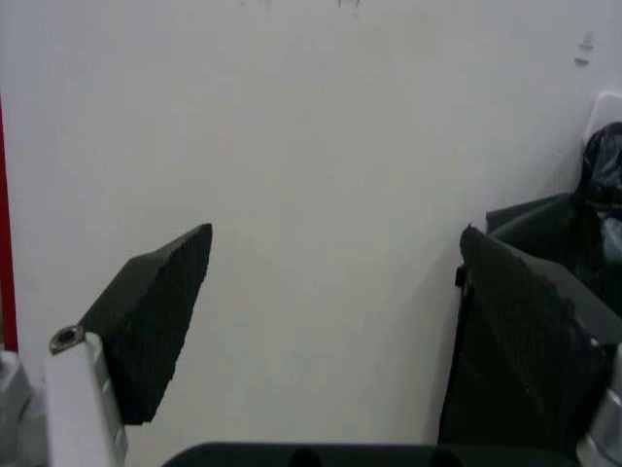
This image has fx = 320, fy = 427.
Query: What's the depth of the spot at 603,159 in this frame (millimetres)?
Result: 359 millimetres
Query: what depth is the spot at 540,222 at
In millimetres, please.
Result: 352 millimetres
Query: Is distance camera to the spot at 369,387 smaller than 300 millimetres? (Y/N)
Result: N
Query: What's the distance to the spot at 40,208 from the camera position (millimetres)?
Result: 424 millimetres
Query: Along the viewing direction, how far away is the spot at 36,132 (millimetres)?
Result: 407 millimetres
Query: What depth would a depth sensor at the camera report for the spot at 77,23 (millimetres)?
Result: 384 millimetres
